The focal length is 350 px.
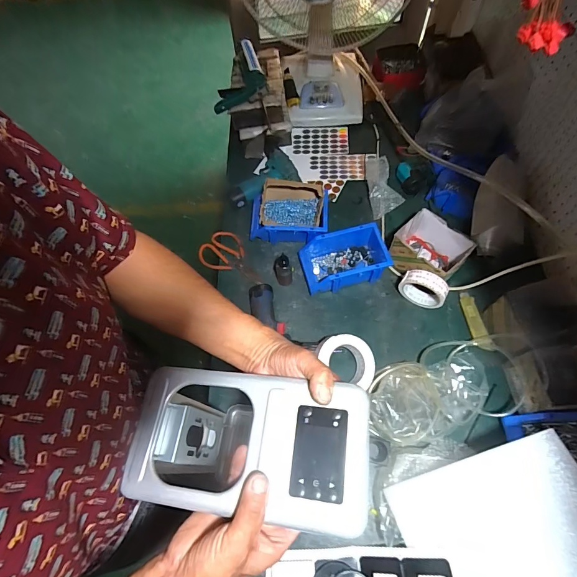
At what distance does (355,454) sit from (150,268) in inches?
11.81

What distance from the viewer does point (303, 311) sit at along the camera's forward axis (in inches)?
31.12

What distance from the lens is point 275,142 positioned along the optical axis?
0.976 meters

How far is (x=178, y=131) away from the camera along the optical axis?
1986mm

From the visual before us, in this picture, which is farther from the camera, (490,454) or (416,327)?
(416,327)

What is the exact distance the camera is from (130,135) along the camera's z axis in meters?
2.088

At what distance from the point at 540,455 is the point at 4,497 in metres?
0.618

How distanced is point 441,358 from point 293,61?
0.950 m

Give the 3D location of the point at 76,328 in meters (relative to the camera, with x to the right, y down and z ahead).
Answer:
(-0.167, 0.032, 0.275)

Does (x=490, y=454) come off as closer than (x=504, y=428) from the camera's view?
Yes

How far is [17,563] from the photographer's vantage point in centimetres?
22.0

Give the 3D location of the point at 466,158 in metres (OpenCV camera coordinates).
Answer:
(0.439, -0.320, 0.863)

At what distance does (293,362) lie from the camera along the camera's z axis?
386mm

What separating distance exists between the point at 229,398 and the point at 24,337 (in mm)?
506

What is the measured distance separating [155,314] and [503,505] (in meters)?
0.564

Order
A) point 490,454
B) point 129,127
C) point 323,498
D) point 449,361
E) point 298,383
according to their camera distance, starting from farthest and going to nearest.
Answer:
point 129,127
point 449,361
point 490,454
point 298,383
point 323,498

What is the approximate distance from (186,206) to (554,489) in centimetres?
178.3

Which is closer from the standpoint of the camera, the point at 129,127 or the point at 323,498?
the point at 323,498

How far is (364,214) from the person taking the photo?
2.919 ft

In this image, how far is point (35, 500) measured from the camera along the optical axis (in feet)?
0.763

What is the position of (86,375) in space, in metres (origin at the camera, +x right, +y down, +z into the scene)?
(-0.166, 0.071, 0.286)

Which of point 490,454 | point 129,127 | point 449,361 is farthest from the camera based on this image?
point 129,127

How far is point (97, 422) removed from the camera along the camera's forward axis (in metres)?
0.301
